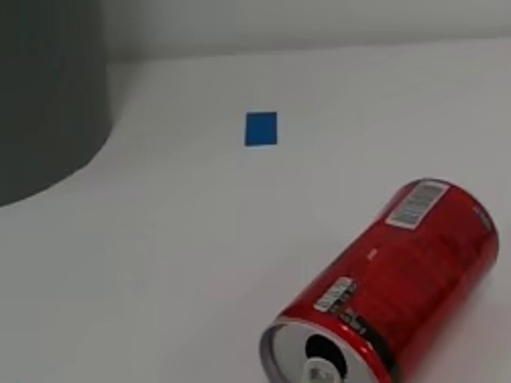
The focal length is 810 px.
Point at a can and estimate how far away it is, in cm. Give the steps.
Pixel: (349, 347)
Endpoints: (338, 259), (429, 347)
Apparent size = sqrt((429 - 338)^2 + (347 - 259)^2) = 127 px
Physical size: about 4.6 cm
Distance = focal length * physical size / apparent size = 810 * 4.6 / 127 = 29.3 cm
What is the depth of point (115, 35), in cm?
55.5
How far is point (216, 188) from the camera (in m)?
0.43
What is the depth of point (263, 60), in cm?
55.8
